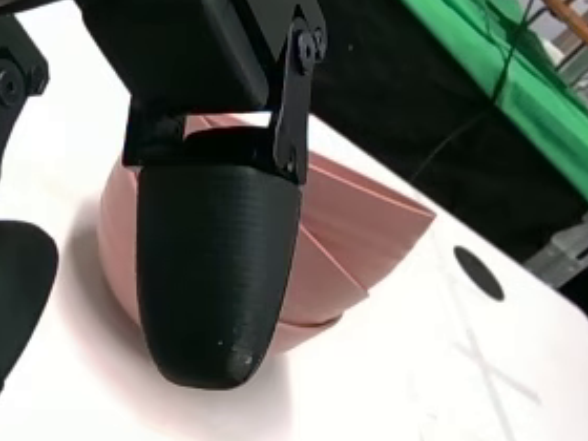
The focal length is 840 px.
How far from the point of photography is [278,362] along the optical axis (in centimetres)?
41.0

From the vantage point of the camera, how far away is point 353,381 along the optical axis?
0.449m

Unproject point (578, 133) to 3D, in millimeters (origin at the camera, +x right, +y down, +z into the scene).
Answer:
(378, -119, 1148)

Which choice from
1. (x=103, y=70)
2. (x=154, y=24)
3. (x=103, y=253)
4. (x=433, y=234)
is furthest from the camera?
(x=433, y=234)

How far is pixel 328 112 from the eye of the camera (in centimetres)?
107.6

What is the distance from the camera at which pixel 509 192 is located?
3.877 feet

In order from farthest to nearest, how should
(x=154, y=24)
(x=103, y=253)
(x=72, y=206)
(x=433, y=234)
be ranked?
(x=433, y=234) > (x=72, y=206) > (x=103, y=253) > (x=154, y=24)

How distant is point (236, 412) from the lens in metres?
0.360

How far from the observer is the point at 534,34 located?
5.083 ft

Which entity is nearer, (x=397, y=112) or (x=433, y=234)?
(x=433, y=234)

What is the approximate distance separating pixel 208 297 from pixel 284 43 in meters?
0.043

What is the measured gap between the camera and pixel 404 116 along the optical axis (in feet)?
3.592

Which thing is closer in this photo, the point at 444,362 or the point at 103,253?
the point at 103,253

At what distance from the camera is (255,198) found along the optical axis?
0.137 meters

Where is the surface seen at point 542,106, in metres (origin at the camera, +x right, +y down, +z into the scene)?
(0.322, -0.151, 1.112)

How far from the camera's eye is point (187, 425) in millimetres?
333

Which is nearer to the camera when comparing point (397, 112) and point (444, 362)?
point (444, 362)

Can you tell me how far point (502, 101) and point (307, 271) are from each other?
2.776 ft

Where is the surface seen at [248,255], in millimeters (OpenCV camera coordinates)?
(-7, 5, 136)

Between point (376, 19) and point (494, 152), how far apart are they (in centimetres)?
25.5

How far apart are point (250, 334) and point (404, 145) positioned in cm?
100.2

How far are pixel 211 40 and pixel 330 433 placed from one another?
0.304 metres

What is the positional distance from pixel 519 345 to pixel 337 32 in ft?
1.632
